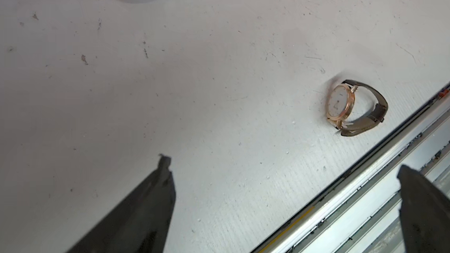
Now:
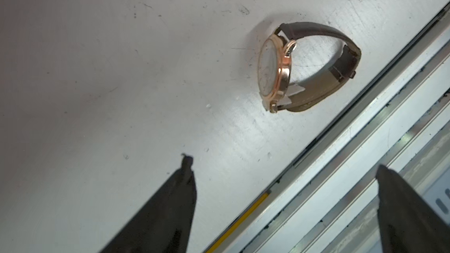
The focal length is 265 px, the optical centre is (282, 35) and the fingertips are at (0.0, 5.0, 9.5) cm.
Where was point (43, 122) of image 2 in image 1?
[201, 107]
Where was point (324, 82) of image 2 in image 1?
[364, 122]
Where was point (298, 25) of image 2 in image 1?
[355, 81]
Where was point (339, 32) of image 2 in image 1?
[377, 91]
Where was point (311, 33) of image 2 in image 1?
[364, 85]
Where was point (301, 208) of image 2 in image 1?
[339, 218]
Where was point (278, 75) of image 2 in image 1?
[345, 106]
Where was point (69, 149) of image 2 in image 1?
[209, 128]
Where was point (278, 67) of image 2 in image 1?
[347, 100]
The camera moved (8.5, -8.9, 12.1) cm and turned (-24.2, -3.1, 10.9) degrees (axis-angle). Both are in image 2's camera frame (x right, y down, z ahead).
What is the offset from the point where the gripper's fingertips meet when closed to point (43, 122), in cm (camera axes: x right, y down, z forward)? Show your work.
In image 1: (201, 107)
Lens distortion: small
Corrected for the turn = (201, 107) rotated by (24.2, 3.1, -10.9) degrees = (223, 6)
Parallax in x = 223 - 43 = 180 px
Pixels from centre = 223 - 282 = -59 px
Depth = (focal length * move right - pixels from centre * move ahead) / parallax = (265 * 8.5 - (-59) * 12.1) / 180 = (2252.5 - (-713.9)) / 180 = 2966.4 / 180 = 16.5 cm
Right of the camera ≈ -15.0 cm
Down from the camera ≈ 5.1 cm
Offset = (right, down, depth) - fingertips = (-15.0, 5.1, 16.5) - (0.0, 5.0, 9.5) = (-15.0, 0.1, 7.0) cm
Would the fingertips close on that exact spot? no
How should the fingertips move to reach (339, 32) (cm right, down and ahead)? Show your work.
In image 1: (377, 91)
Lens distortion: small, but non-square pixels can throw off triangulation
Estimated depth ≈ 17.1 cm
Right of the camera = (x - centre x) * depth / focal length = (339 - 282) * 17.1 / 265 = 3.7 cm
Down from the camera = (y - centre y) * depth / focal length = (32 - 35) * 17.1 / 265 = -0.2 cm
Offset = (right, down, depth) - fingertips = (3.7, -0.2, 17.1) - (0.0, 5.0, 9.5) = (3.7, -5.2, 7.6) cm
Would the fingertips close on that exact spot? no
